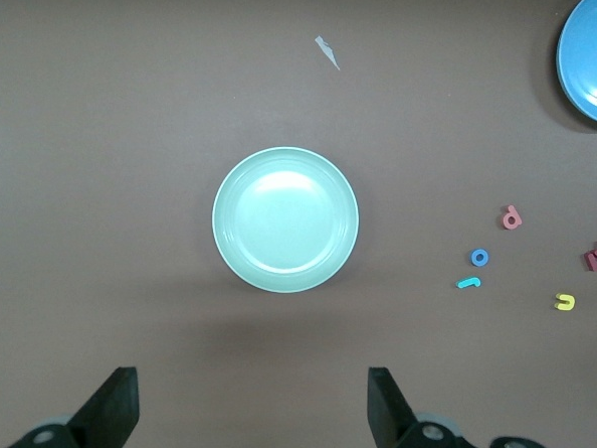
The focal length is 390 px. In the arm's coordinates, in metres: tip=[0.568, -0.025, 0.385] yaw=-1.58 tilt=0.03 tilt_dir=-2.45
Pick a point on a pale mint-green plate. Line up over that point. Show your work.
Pale mint-green plate: pixel (285, 208)
Where the gripper would land: (266, 242)
Error right in the image ~ 0.028 m
Error up in the image ~ 0.046 m
Image right, in the arm's axes = (cos(yaw), sin(yaw)) = (cos(-1.58), sin(-1.58)) = (-0.009, -1.000)
Image up, in the arm's axes = (-sin(yaw), cos(yaw)) = (1.000, -0.009)
Move = error right * image right + error up * image up = 0.028 * (-0.009, -1.000) + 0.046 * (1.000, -0.009) = (0.046, -0.028) m
Target = tip + move = (0.568, -0.025) + (0.046, -0.028) = (0.614, -0.053) m
Length of the move = sqrt(0.046**2 + (-0.028)**2) = 0.054 m
Lined up to begin with (within 0.02 m)? 0.054 >= 0.02, so no
